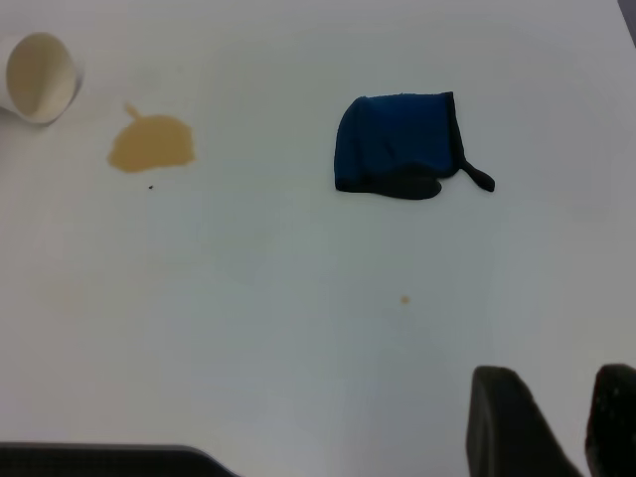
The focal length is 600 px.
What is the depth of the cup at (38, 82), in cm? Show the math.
Real size: about 8.9 cm
Edges: (38, 33), (38, 123)
Size in pixels = 123 - 33 = 90 px
Distance = focal length * real size / size in pixels = 600 * 8.9 / 90 = 59.3 cm
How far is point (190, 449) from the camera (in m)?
0.457
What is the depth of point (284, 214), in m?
0.565
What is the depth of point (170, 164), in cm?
60.0
